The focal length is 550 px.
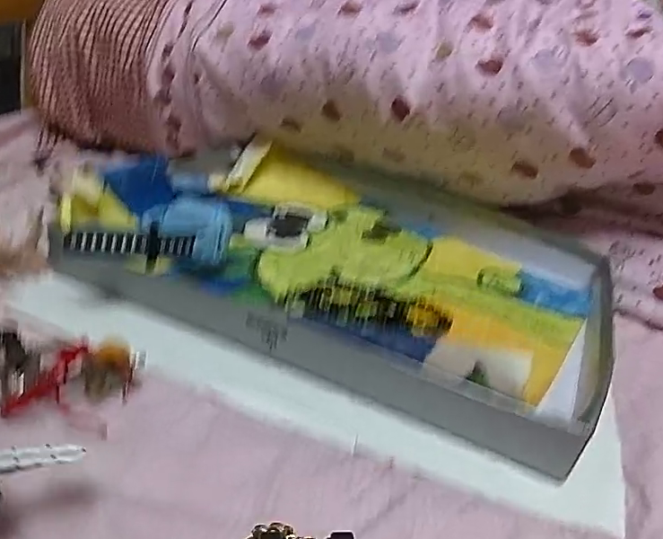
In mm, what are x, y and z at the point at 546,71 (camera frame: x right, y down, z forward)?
(151, -149, 358)

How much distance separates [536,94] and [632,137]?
74mm

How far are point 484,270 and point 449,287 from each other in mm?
48

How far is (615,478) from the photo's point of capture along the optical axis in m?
0.241

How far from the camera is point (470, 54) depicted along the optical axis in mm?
384

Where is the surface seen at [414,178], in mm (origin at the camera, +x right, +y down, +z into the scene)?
(72, -81, 475)

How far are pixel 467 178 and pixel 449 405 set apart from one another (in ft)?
0.796

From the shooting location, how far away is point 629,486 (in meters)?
0.235

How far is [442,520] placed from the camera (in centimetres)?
20.6

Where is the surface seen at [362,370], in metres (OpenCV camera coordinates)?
(0.015, 0.048, 0.260)

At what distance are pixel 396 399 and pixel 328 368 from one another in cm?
3.7

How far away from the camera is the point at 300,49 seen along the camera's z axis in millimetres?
431

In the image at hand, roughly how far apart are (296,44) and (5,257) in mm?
276

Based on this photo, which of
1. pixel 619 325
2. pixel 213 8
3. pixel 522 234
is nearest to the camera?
pixel 619 325

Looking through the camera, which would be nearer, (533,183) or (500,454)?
(500,454)

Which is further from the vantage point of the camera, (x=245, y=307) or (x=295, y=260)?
(x=295, y=260)

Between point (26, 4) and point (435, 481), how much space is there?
2.615 feet

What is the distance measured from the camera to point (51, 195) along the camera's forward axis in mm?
482

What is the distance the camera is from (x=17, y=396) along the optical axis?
0.720 feet

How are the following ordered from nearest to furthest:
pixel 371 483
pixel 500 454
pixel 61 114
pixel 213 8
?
pixel 371 483 < pixel 500 454 < pixel 213 8 < pixel 61 114

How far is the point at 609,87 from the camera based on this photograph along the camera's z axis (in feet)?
1.112

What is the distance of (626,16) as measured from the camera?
0.376 meters

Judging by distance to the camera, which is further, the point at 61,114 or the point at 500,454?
the point at 61,114
